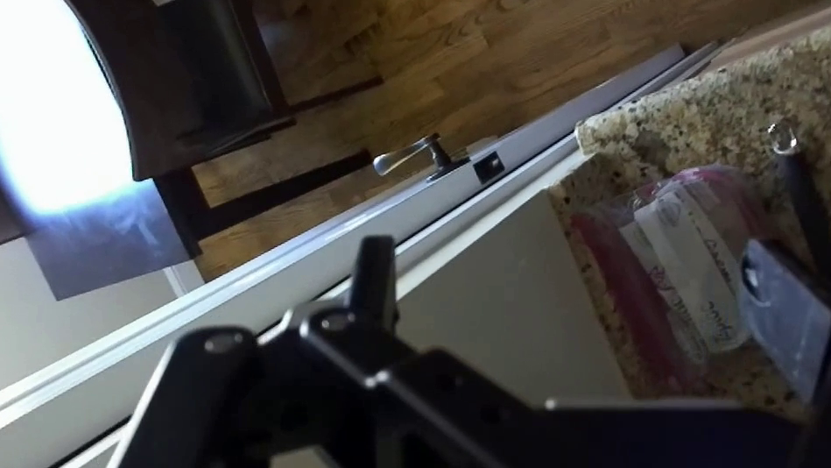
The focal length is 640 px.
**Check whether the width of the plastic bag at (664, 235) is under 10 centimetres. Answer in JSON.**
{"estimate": false}

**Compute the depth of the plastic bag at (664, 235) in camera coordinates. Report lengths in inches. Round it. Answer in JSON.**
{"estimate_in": 23}

